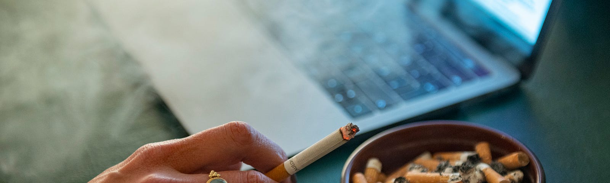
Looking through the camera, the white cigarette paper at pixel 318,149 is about 0.39 m away.
